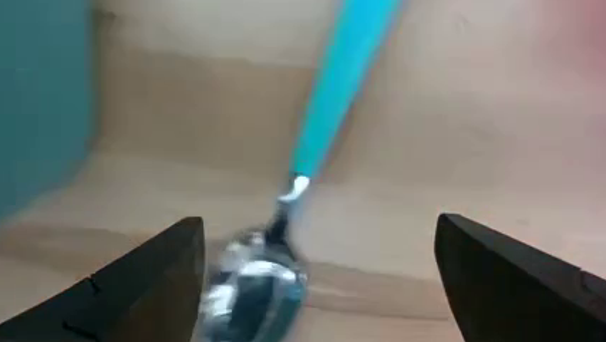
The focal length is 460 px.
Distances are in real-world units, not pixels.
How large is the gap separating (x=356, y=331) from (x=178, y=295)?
0.120 metres

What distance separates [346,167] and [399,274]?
1.87 inches

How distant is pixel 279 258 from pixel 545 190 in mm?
104

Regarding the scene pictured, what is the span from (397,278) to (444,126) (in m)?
0.062

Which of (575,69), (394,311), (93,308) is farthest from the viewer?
(394,311)

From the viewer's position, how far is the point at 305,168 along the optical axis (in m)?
0.170

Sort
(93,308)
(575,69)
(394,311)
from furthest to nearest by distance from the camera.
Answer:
1. (394,311)
2. (575,69)
3. (93,308)

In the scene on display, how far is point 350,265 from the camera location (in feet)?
0.613

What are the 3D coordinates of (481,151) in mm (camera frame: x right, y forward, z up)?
(66, 175, 7)

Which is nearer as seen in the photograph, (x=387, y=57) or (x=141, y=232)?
(x=387, y=57)

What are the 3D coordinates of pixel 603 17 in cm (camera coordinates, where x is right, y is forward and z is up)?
(10.5, 16.4, 5.4)

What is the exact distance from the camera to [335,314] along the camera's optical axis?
19.1 cm

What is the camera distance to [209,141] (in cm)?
18.4

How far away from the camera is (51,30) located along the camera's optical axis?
0.157 m

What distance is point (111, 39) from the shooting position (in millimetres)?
181

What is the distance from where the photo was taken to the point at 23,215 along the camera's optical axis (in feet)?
0.649

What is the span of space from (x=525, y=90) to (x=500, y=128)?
0.016m

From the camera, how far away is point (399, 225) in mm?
183

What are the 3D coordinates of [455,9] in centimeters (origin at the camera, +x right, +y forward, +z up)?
(5.5, 16.8, 5.8)

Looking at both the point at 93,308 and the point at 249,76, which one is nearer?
the point at 93,308

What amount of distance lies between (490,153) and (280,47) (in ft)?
0.288

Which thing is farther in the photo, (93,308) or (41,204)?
(41,204)

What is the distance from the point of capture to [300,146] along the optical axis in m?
0.170
